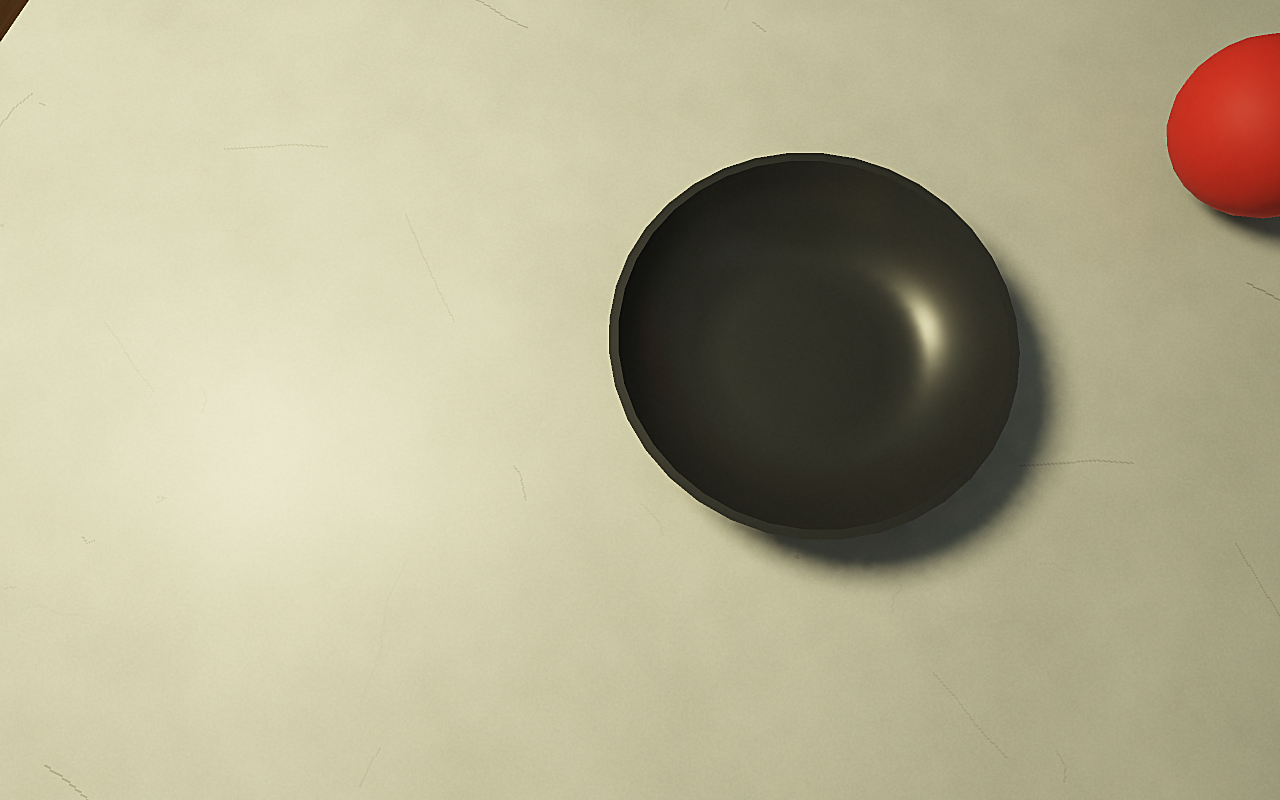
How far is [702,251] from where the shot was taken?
36.3 cm

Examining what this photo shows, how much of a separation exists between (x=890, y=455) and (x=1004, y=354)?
4.8 centimetres

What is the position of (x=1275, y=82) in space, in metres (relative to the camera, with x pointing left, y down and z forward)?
(-0.197, -0.099, 0.333)

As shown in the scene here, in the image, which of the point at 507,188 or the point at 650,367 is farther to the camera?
the point at 507,188

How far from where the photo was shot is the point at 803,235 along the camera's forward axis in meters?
0.369

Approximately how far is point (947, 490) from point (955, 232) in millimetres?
87

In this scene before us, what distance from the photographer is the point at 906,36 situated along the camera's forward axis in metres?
0.400

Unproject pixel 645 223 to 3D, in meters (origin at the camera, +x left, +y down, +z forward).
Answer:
(-0.002, -0.062, 0.378)

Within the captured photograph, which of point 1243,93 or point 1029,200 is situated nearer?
point 1243,93

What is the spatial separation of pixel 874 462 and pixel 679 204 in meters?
0.105

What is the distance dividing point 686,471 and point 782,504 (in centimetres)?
3.2

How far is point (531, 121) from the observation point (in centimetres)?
39.0

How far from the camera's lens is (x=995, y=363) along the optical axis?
1.120ft

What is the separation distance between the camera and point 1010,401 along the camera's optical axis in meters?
0.333

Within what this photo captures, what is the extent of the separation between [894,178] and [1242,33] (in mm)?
161

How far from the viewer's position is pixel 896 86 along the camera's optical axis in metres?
0.394

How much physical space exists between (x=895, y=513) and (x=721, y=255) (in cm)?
10.6

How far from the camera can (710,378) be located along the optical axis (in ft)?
1.175

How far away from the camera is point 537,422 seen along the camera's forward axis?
1.174ft

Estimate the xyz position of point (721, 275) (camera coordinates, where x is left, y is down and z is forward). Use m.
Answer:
(-0.028, -0.043, 0.367)

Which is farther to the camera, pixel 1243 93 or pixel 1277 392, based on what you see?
pixel 1277 392
